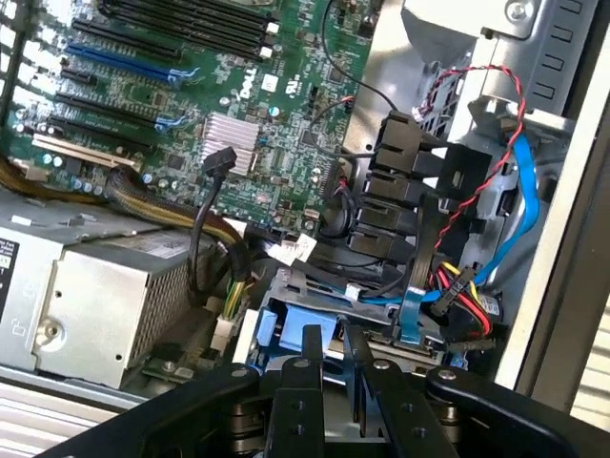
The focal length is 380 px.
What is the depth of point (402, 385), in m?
0.096
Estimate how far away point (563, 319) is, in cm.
18.6
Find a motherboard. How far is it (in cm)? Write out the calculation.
Pixel: (151, 85)
Endpoints: (20, 64), (347, 124)
Size in pixels = sqrt((347 - 20)^2 + (124 - 64)^2) = 332 px
Actual size: about 28.7 cm
Depth = focal length * actual size / size in pixels = 380 * 28.7 / 332 = 32.8 cm
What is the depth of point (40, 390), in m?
0.184
